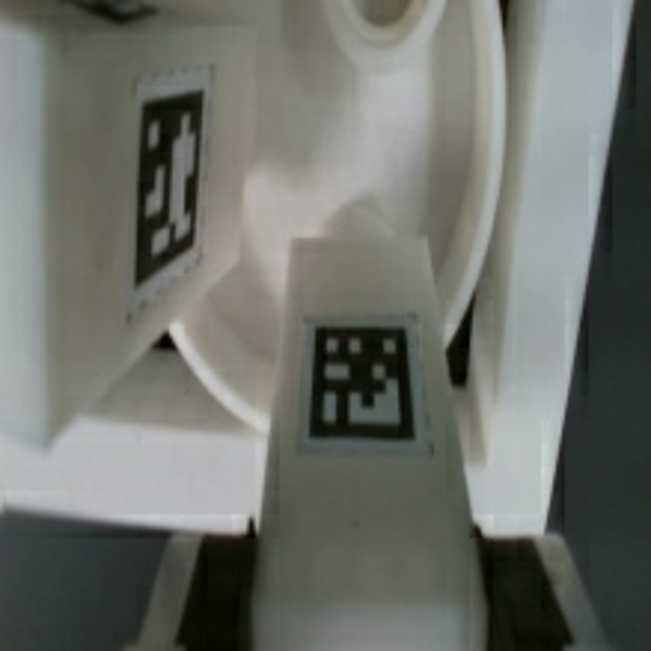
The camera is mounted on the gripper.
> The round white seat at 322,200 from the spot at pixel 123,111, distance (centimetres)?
approx. 7.4 cm
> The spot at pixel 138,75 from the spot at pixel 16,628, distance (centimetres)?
approx. 18.3 cm
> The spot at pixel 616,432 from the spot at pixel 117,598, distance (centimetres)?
approx. 19.8 cm
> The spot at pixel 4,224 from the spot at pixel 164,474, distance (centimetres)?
approx. 8.5 cm
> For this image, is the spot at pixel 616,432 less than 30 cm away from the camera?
yes
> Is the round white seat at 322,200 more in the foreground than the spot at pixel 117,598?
yes
